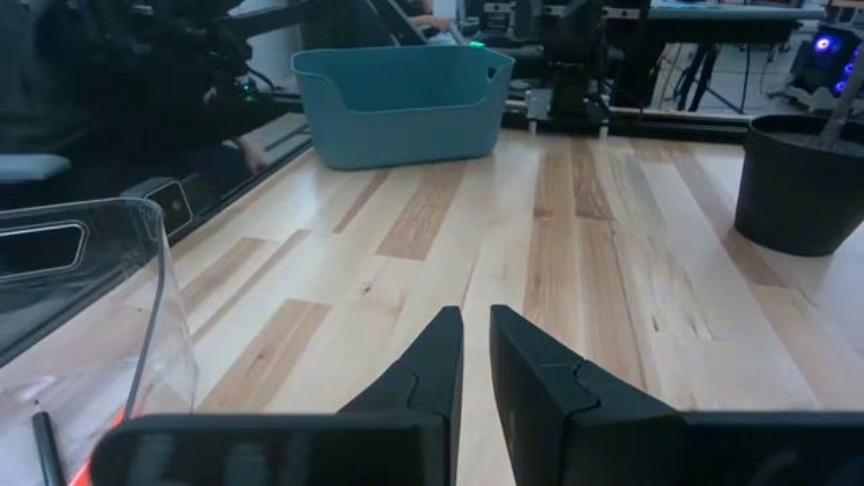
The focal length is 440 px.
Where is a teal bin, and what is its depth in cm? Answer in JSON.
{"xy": [434, 126], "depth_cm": 54.0}
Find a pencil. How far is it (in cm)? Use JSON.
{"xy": [43, 431], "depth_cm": 23.1}
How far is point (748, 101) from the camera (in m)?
3.947
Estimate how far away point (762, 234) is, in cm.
40.1
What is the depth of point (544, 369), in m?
0.071
